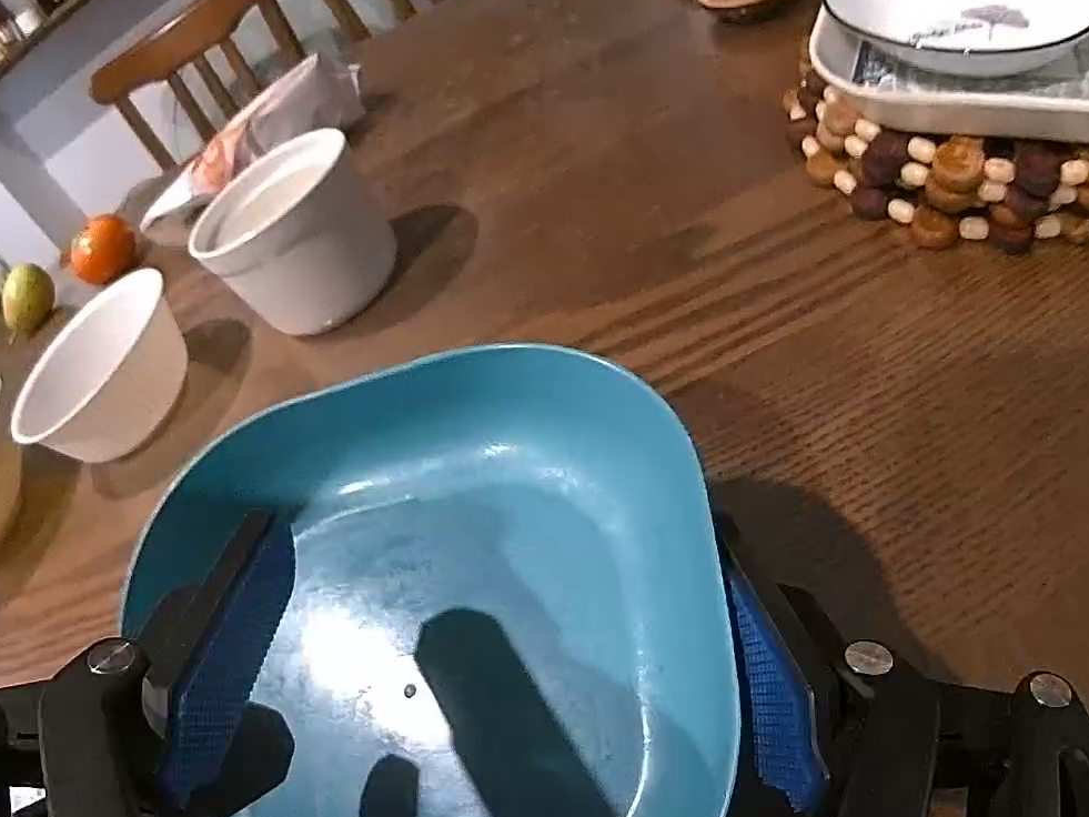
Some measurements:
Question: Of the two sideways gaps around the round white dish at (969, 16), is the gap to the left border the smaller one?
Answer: no

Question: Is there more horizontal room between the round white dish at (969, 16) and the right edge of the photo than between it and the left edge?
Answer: no

